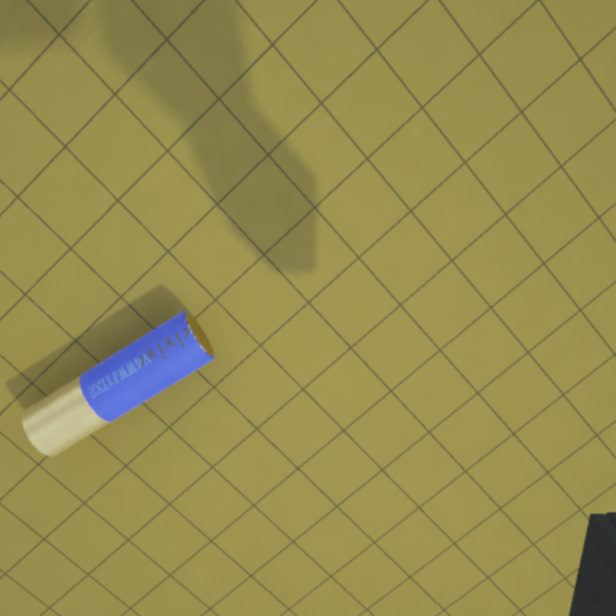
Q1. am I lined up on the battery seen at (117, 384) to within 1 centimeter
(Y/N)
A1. N.

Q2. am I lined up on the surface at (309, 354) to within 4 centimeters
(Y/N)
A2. Y.

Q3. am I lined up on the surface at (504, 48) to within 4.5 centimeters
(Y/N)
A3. N.

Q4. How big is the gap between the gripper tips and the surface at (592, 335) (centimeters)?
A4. Roughly 12.0 centimeters.

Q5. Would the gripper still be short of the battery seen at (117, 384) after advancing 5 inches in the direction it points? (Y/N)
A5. N.

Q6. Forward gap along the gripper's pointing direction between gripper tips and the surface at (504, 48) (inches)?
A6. Roughly 3.1 inches.

